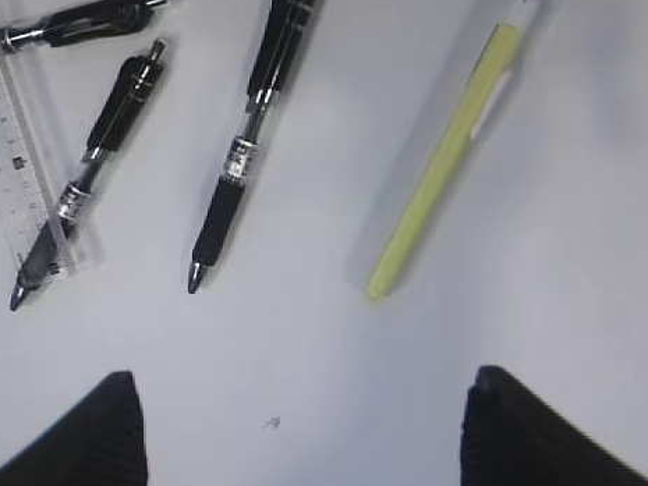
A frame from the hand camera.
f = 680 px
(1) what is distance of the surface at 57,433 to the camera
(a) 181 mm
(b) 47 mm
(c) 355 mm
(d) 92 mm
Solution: d
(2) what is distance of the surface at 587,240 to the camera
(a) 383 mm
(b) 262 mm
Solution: b
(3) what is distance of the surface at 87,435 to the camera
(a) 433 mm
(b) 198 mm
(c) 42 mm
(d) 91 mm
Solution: d
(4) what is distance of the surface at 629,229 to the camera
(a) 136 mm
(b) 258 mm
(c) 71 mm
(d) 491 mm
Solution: b
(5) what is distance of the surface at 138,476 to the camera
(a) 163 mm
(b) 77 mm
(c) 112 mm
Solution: c
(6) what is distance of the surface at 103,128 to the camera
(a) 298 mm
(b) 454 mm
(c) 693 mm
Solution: a
